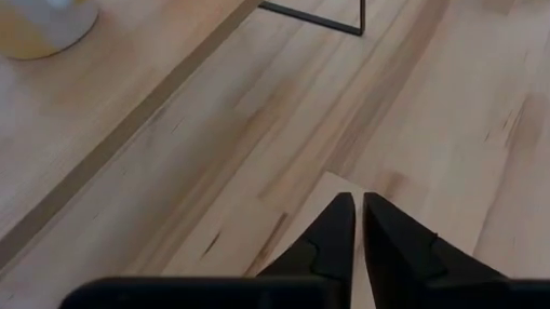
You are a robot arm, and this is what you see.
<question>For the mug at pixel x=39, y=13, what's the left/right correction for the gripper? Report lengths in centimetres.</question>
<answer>The side-to-side move that centers the gripper on the mug at pixel x=39, y=13 is 15.2 cm left.</answer>
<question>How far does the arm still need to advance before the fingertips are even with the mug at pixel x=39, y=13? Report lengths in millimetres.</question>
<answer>Looking down the gripper's axis, the fingertips are behind the mug at pixel x=39, y=13 by 85 mm.</answer>
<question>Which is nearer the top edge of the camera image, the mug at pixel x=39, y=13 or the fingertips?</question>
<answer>The mug at pixel x=39, y=13 is closer to the top edge than the fingertips.</answer>
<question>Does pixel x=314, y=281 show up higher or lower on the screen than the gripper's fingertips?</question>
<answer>In the picture, pixel x=314, y=281 appears lower than the gripper's fingertips.</answer>
